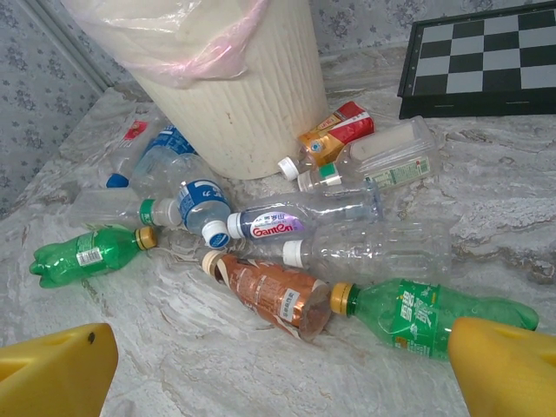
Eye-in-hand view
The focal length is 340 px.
> I want to know how far the orange-red bottle at (x=334, y=130) is from the camera.
About 42.8 cm.
> Not the length, the width: how wide is the brown bottle at (x=273, y=295)?
About 5.1 cm.
> Distance, the blue-labelled bottle at (x=201, y=204) to the green bottle at (x=87, y=254)?
About 17.4 cm.
> Tell me the distance between the camera and the brown bottle at (x=273, y=295).
About 31.8 cm.
> Checking: how far is the blue-labelled bottle at (x=201, y=204) from my camera right now?
About 42.3 cm.
